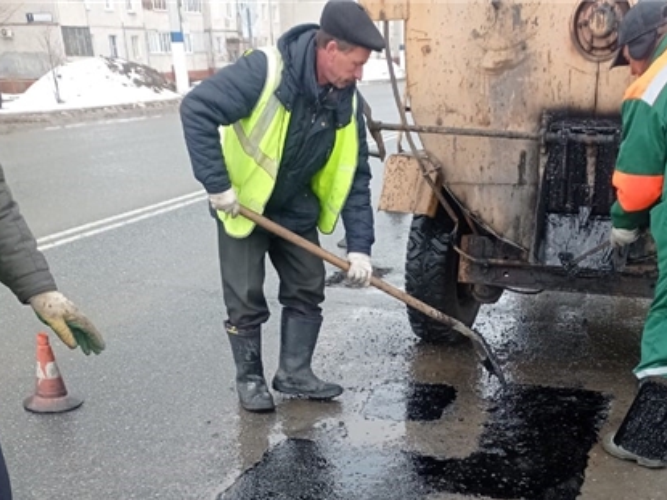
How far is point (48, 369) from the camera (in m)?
3.762
